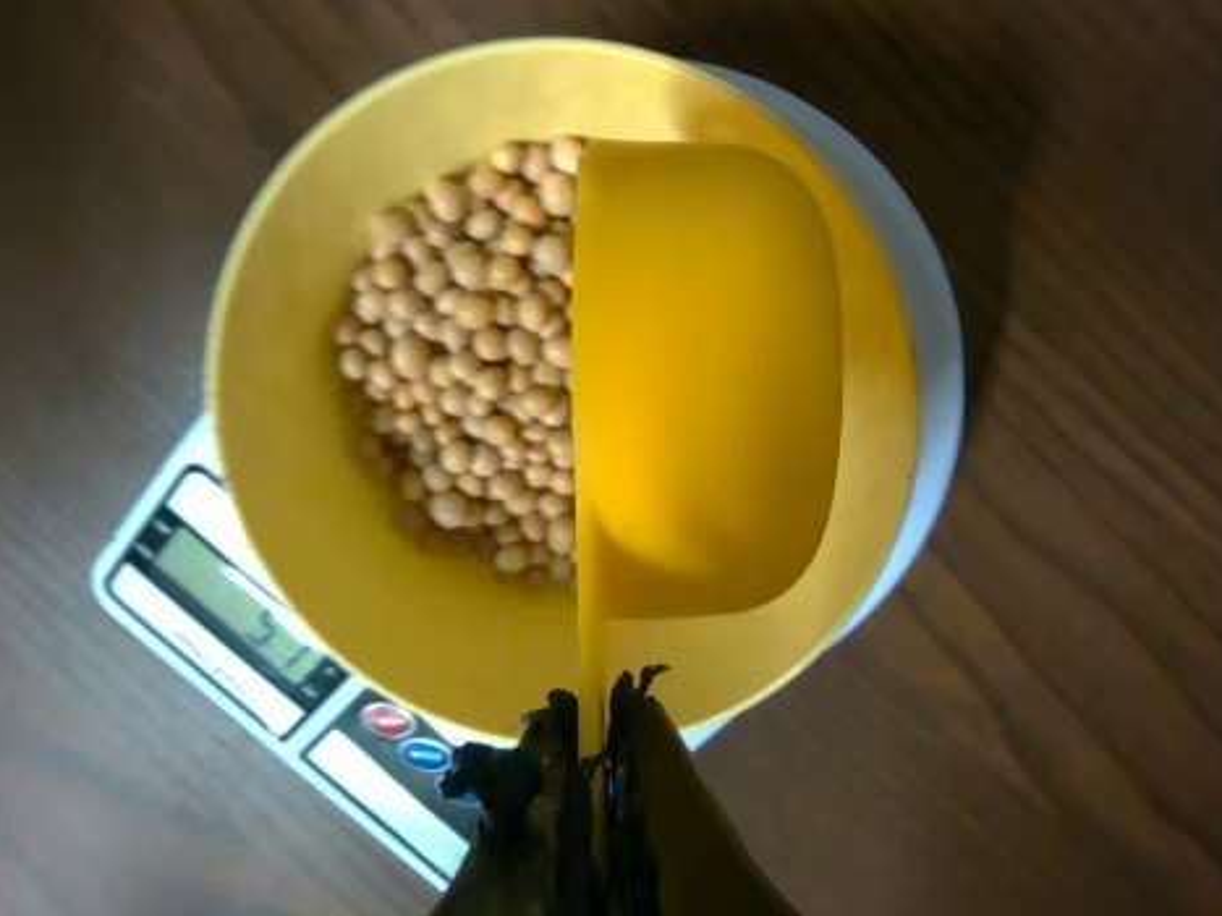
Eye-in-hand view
The actual length of the yellow scoop at (705,268) is close to 5.7 centimeters.
Taking depth into account, the yellow scoop at (705,268) and the white scale at (181,584) are 19.0 centimeters apart.
Seen from the camera, of the yellow scoop at (705,268) and the pale yellow bowl the further one is the pale yellow bowl.
